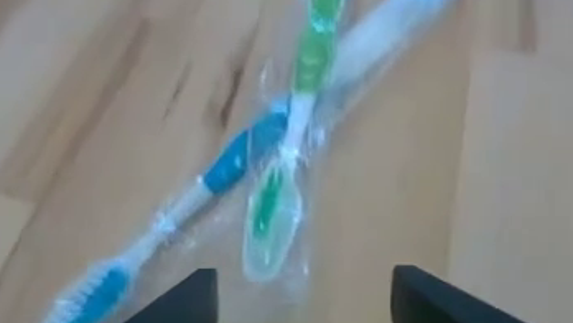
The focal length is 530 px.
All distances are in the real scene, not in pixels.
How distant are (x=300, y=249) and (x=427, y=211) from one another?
0.039 meters

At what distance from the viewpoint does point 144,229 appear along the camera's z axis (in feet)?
0.542

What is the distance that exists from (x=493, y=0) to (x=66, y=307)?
18.1cm

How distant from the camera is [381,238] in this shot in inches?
6.10

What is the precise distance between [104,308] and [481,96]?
0.135 metres

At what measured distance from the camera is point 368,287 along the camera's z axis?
0.483 ft

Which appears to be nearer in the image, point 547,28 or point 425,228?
point 425,228

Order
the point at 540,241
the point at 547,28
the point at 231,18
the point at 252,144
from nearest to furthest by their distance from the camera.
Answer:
the point at 540,241 < the point at 252,144 < the point at 547,28 < the point at 231,18

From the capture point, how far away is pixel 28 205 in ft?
0.577

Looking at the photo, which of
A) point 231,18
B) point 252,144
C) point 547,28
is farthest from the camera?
point 231,18

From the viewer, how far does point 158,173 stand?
0.177 metres

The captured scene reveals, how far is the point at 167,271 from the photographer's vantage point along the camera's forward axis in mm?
154

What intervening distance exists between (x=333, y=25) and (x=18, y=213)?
0.409 ft

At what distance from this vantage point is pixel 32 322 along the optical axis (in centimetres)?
15.2

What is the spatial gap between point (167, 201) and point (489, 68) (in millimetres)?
118

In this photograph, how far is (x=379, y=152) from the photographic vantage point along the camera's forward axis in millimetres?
172

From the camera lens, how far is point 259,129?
172 mm

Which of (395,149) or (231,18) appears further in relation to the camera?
(231,18)

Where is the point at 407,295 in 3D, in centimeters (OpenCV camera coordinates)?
(2.2, 2.4, 9.6)

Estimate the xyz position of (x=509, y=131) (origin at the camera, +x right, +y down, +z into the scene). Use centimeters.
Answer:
(7.0, -0.9, 17.1)

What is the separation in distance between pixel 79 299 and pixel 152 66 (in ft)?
0.324

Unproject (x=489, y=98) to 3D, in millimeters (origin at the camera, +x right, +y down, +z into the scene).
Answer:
(67, -21, 180)
